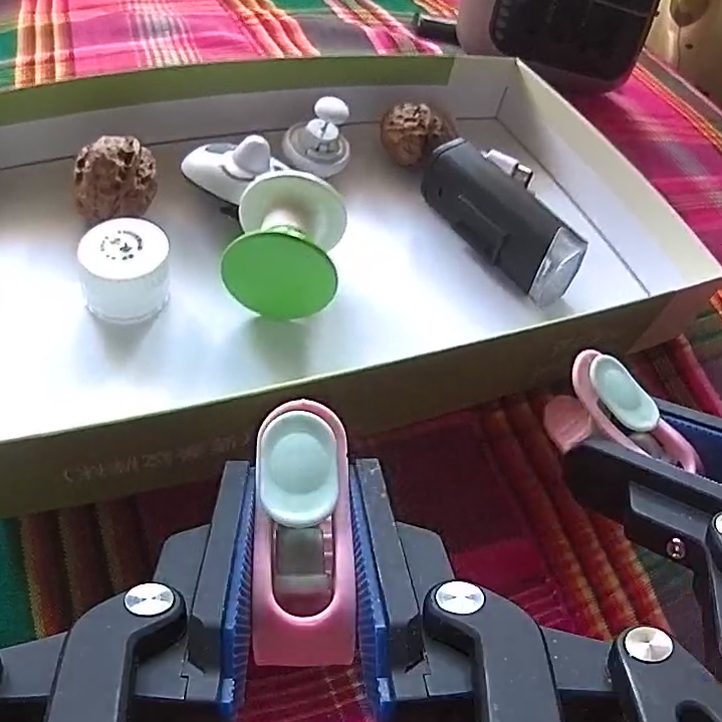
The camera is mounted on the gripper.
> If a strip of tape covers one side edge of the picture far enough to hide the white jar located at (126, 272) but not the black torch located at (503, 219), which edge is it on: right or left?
left
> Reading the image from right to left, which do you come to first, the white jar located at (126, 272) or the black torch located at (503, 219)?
the black torch
